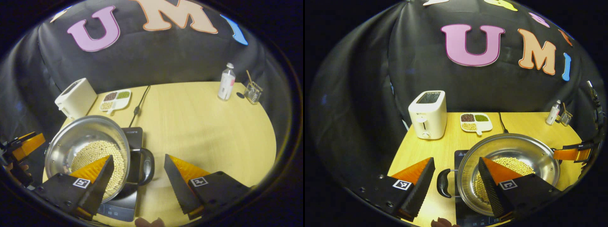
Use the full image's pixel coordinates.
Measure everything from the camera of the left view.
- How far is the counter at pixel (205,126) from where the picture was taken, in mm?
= 316
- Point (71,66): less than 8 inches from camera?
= no
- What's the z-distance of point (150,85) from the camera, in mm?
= 566
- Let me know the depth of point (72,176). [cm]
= 5.5
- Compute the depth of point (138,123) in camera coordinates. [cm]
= 37.6
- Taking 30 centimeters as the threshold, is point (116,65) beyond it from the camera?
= yes
